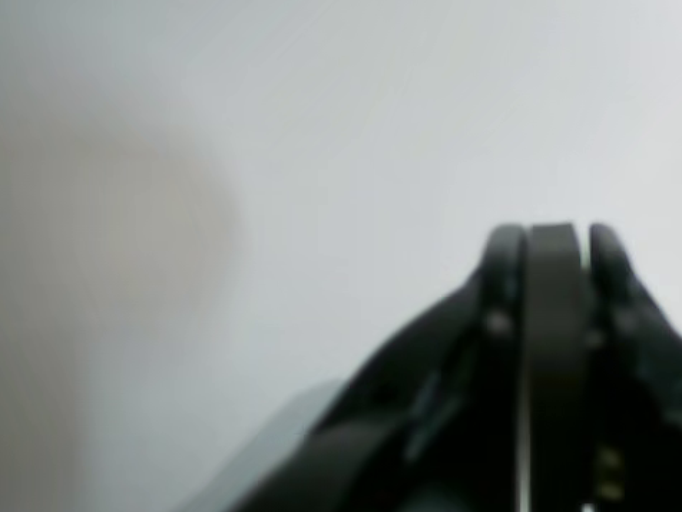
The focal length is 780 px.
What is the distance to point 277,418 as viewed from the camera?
0.16 m

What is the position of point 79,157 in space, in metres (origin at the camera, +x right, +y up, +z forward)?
(-0.051, 0.020, 0.182)

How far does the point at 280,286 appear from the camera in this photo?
17.1cm

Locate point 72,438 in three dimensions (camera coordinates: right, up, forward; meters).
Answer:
(-0.048, -0.035, 0.161)

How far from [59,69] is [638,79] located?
0.13 meters

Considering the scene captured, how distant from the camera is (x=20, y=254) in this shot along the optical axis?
6.86 inches

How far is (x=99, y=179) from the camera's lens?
180 mm

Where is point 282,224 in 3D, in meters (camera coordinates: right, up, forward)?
(-0.011, 0.006, 0.176)

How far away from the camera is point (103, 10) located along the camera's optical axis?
194 millimetres

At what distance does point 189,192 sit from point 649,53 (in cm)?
11.5

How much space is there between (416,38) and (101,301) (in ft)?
0.30

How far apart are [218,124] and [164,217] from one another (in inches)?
0.95

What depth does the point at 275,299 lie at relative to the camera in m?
0.17

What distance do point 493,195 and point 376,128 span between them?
0.100ft

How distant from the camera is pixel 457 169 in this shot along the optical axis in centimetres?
18.0

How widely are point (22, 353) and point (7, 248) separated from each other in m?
0.02

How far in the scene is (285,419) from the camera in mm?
161

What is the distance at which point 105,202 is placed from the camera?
0.18 m
